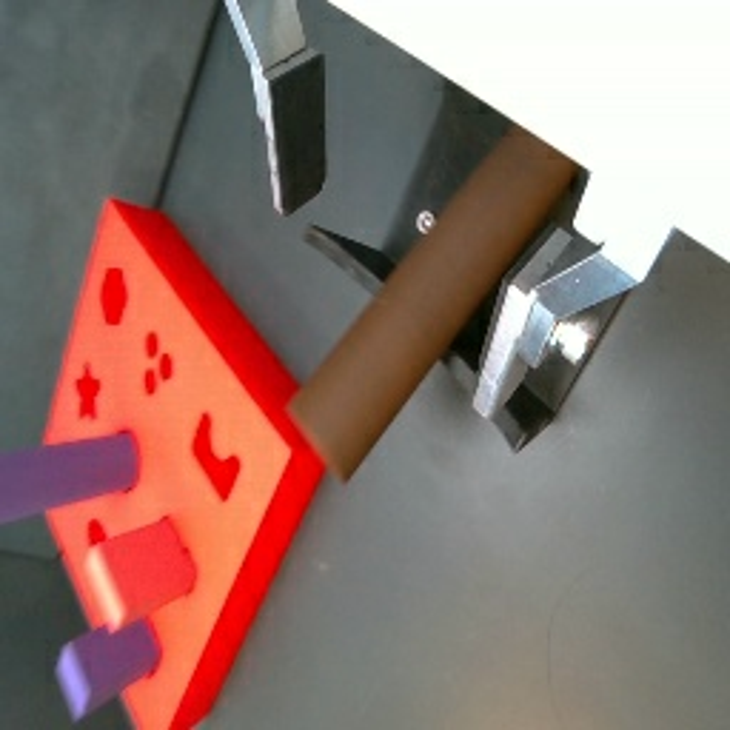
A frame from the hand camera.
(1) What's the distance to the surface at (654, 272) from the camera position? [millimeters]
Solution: Maybe 200 mm.
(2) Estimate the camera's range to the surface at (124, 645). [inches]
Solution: It's about 12.1 in away.
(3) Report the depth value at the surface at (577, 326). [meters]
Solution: The depth is 0.211 m.
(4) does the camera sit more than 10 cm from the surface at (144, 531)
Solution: Yes.
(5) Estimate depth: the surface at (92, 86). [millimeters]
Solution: The camera is 343 mm from the surface at (92, 86).
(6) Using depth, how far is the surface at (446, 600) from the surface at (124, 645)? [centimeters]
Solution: Somewhere around 22.4 cm.
